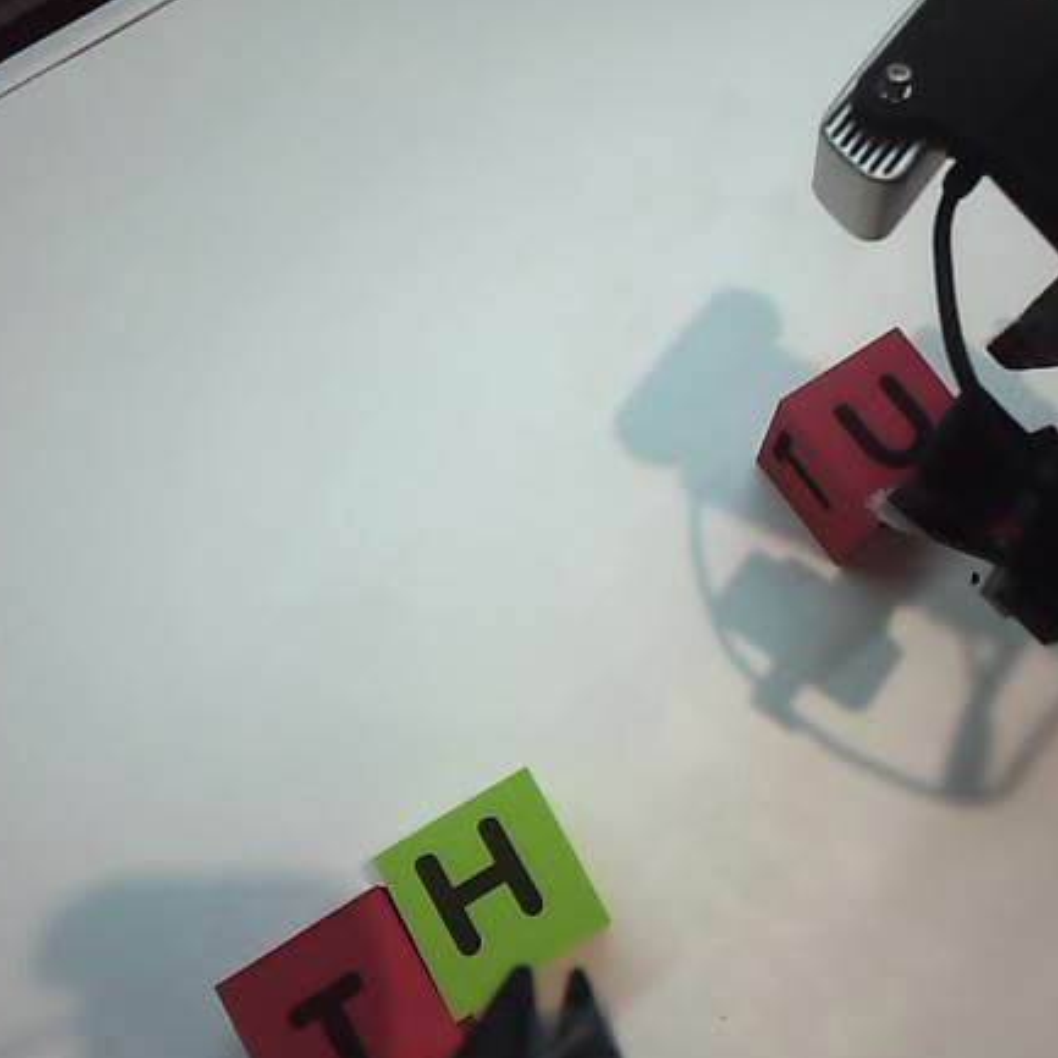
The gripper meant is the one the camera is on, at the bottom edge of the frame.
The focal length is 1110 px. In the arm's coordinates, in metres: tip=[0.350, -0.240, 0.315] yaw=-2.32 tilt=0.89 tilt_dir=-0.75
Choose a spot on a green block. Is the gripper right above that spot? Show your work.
Green block: pixel (494, 895)
Where the gripper would land: (616, 1016)
Error right in the image ≈ -0.035 m
Error up in the image ≈ 0.032 m
Image right, in the arm's axes = (cos(yaw), sin(yaw)) = (cos(-2.32), sin(-2.32)) = (-0.681, -0.732)
Image up, in the arm's axes = (-sin(yaw), cos(yaw)) = (0.732, -0.681)
Move = error right · image right + error up · image up = -0.035 · (-0.681, -0.732) + 0.032 · (0.732, -0.681) = (0.047, 0.004) m
New position = tip + move = (0.350, -0.240) + (0.047, 0.004) = (0.397, -0.236) m
Distance to move = √(0.047² + 0.004²) = 0.047 m
Lined up (within 0.02 m)? 0.047 ≥ 0.02, so no
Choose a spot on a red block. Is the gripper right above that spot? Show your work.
Red block: pixel (343, 1020)
Where the gripper would land: (616, 1016)
Error right in the image ≈ -0.074 m
Error up in the image ≈ -0.002 m
Image right, in the arm's axes = (cos(yaw), sin(yaw)) = (cos(-2.32), sin(-2.32)) = (-0.681, -0.732)
Image up, in the arm's axes = (-sin(yaw), cos(yaw)) = (0.732, -0.681)
Move = error right · image right + error up · image up = -0.074 · (-0.681, -0.732) + (-0.002) · (0.732, -0.681) = (0.049, 0.056) m
New position = tip + move = (0.350, -0.240) + (0.049, 0.056) = (0.399, -0.184) m
Distance to move = √(0.049² + 0.056²) = 0.074 m
Lined up (within 0.02 m)? 0.074 ≥ 0.02, so no
